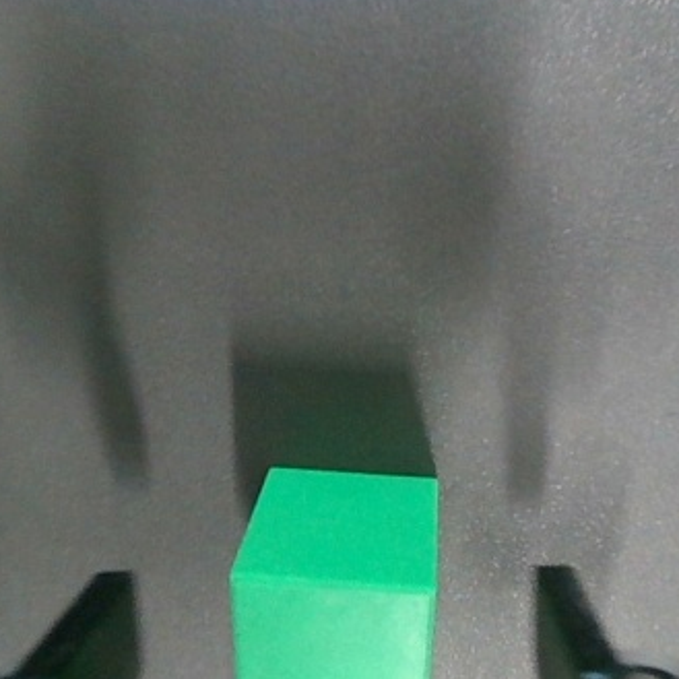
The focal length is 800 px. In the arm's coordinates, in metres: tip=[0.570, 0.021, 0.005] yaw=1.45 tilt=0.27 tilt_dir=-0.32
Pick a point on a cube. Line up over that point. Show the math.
Cube: at (333, 601)
Going straight down, the gripper lands at: (338, 631)
Gap right in the picture ≈ 0.003 m
Gap up in the picture ≈ 0.027 m
Picture right, in the arm's axes = (cos(yaw), sin(yaw)) = (cos(1.45), sin(1.45)) = (0.121, 0.993)
Picture up, in the arm's axes = (-sin(yaw), cos(yaw)) = (-0.993, 0.121)
Move = gap right × picture right + gap up × picture up = 0.003 × (0.121, 0.993) + 0.027 × (-0.993, 0.121) = (-0.026, 0.006) m
Goal = tip + move = (0.570, 0.021) + (-0.026, 0.006) = (0.544, 0.027) m
Length of the move = √((-0.026)² + 0.006²) = 0.027 m
Lined up already (within 0.02 m)? 0.027 ≥ 0.02, so no
